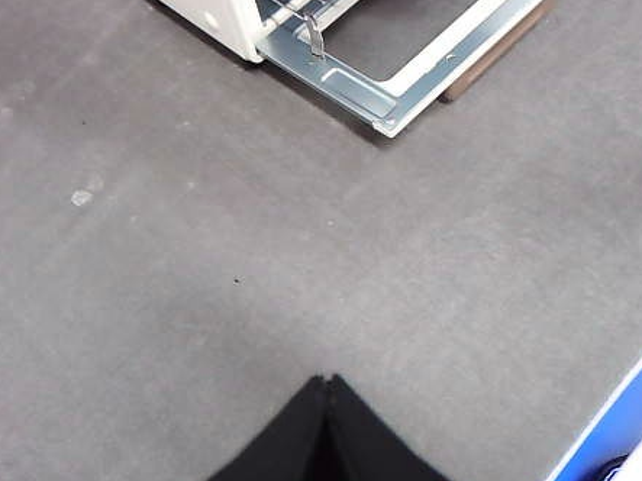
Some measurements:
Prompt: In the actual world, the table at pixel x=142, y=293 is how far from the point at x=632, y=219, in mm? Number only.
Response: 371

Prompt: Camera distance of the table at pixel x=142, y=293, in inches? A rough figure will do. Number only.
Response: 20

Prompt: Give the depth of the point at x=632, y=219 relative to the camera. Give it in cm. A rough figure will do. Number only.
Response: 48

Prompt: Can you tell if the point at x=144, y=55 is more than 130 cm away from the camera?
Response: No.

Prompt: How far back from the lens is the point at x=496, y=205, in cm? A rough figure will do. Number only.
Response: 50

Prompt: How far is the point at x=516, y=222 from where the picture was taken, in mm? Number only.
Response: 492

